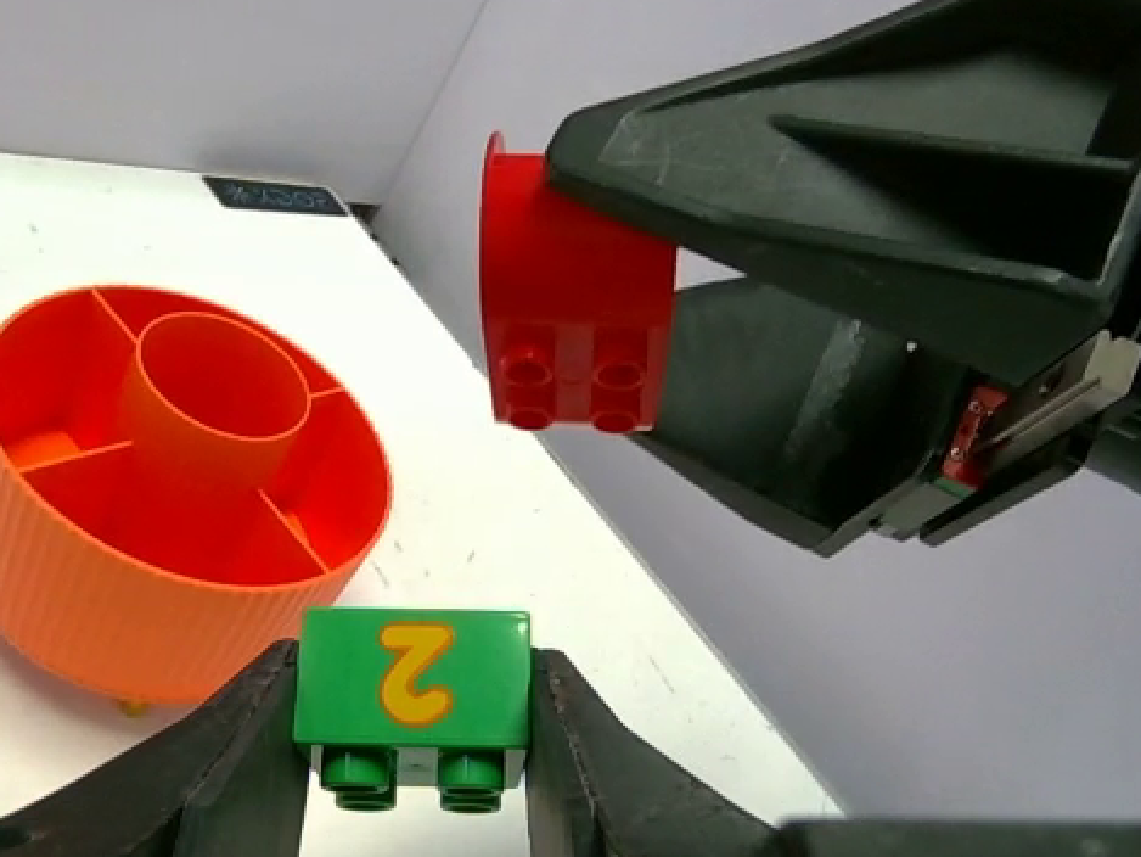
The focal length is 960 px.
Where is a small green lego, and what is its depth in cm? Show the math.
Location: (414, 695)
Endpoints: (409, 784), (413, 608)
Size in pixels = √((413 − 409)² + (784 − 608)²) = 176 px
Real size ≈ 2.5 cm
Distance from the camera = focal length × real size / size in pixels = 960 × 2.5 / 176 = 13.6 cm
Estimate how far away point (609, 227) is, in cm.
14.9
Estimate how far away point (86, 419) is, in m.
0.388
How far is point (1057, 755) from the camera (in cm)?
50.8
